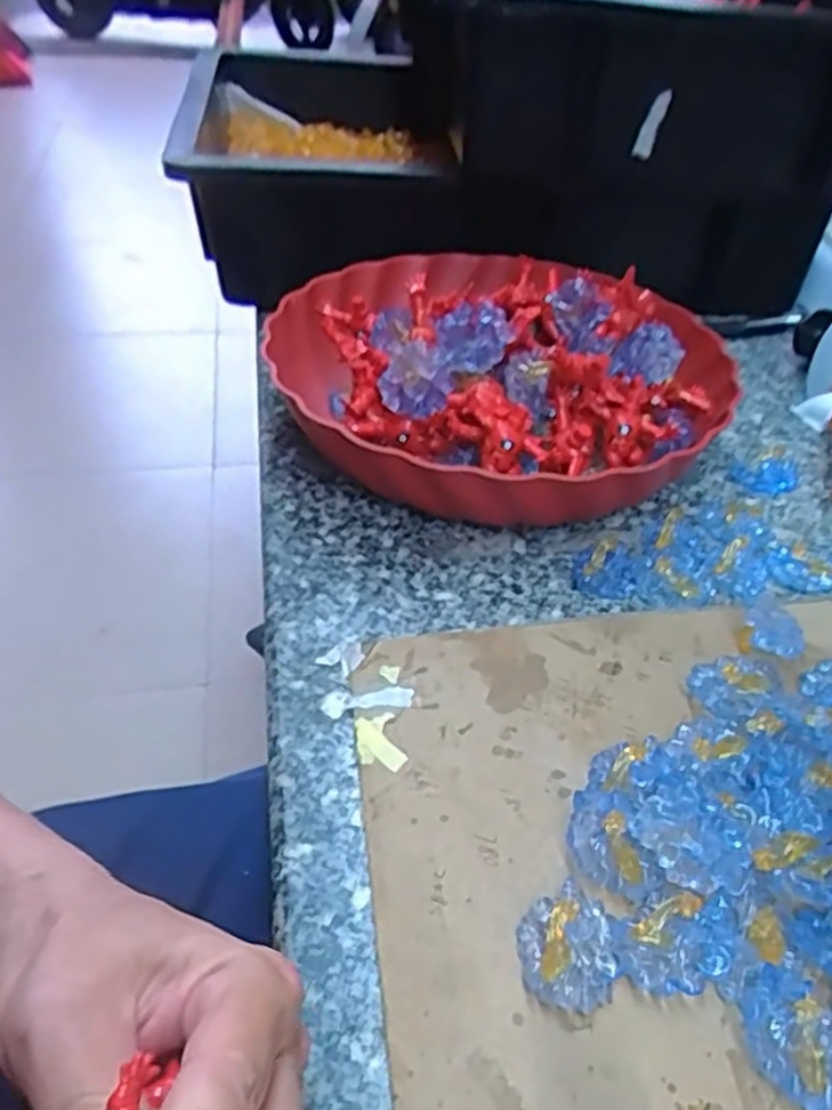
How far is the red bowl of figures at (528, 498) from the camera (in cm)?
43.4
